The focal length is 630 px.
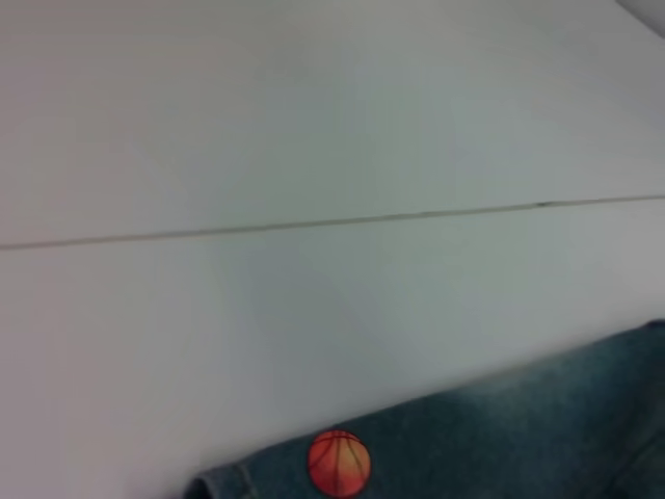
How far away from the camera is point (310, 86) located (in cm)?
49.7

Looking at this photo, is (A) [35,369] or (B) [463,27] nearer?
(A) [35,369]

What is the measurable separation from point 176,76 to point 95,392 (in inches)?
10.22

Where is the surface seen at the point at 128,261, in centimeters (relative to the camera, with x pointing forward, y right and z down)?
(31.8, -9.9, 0.4)

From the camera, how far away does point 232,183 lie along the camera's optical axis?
15.24 inches

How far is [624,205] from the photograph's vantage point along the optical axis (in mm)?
519

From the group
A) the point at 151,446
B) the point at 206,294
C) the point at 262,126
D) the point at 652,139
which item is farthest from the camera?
the point at 652,139

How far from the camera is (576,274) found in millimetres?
430

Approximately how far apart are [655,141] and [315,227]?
0.420 meters

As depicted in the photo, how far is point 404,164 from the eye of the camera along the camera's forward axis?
46.0cm

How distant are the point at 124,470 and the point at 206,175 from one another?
19.1 centimetres

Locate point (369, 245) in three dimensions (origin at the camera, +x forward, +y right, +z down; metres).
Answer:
(0.383, 0.027, -0.004)

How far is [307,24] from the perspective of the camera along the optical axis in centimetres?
57.2

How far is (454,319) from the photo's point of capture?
361 mm

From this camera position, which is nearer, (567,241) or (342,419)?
(342,419)

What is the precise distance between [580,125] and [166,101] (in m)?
0.387

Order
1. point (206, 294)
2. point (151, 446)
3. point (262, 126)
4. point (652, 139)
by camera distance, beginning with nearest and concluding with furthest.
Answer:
point (151, 446) < point (206, 294) < point (262, 126) < point (652, 139)

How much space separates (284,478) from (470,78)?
451 millimetres

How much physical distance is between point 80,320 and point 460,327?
20.0 centimetres

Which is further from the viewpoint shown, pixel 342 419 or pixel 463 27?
pixel 463 27

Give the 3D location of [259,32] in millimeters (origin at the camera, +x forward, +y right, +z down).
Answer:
(534, -55, -185)

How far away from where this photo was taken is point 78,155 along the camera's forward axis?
362mm

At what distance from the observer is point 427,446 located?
0.292 metres
